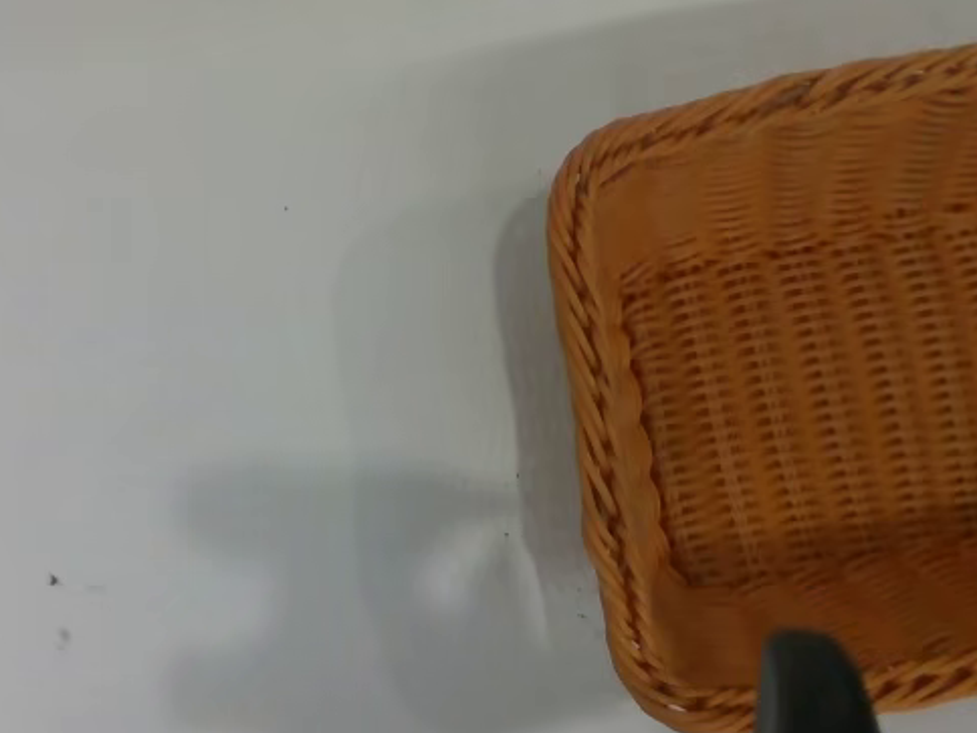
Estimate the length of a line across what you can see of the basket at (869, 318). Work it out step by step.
Real size ≈ 20.9 cm
Opposite edges: (855, 66), (934, 701)
Apparent size = √((934 − 855)² + (701 − 66)²) = 640 px
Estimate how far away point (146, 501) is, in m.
0.46
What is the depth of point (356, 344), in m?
0.47
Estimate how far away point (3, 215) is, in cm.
46.1
